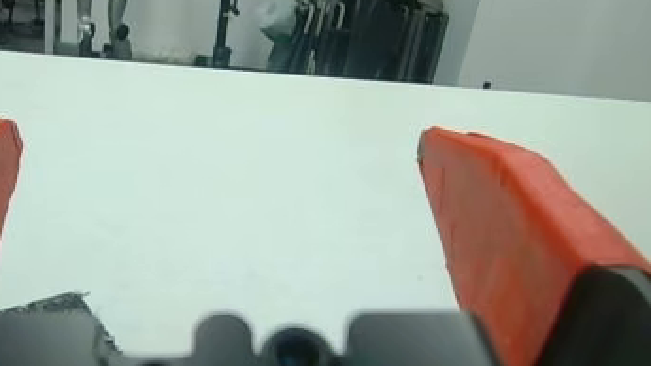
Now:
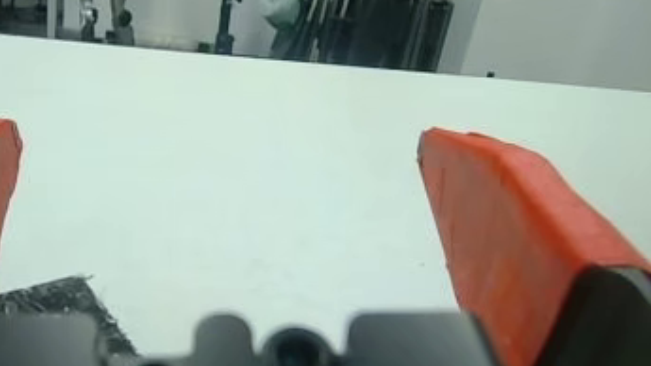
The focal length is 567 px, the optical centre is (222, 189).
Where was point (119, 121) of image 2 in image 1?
[117, 134]
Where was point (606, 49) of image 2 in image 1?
[601, 59]
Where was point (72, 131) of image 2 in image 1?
[70, 144]
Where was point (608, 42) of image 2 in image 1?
[603, 51]
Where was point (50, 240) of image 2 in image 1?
[47, 253]
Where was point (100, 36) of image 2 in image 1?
[98, 50]
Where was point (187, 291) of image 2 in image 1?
[185, 302]
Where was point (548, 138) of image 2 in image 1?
[544, 147]
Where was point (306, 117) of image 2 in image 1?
[303, 129]
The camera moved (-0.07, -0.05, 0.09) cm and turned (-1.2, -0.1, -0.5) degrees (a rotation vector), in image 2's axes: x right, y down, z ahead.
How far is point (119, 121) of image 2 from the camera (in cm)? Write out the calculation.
Match in image 1: (117, 134)
Lens distortion: small
With the camera's turn undone = (117, 134) rotated by (1.2, 0.1, 0.5) degrees = (118, 121)
Parallax in x = 118 - 119 = -1 px, too small to triangulate
Depth by eye ≈ 41.3 cm
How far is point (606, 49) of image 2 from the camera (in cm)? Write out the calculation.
Match in image 1: (601, 59)
Lens distortion: small
With the camera's turn undone = (601, 59) rotated by (1.2, 0.1, 0.5) degrees = (606, 50)
Parallax in y = 50 - 49 = 1 px, too small to triangulate
Depth by eye ≈ 211.2 cm
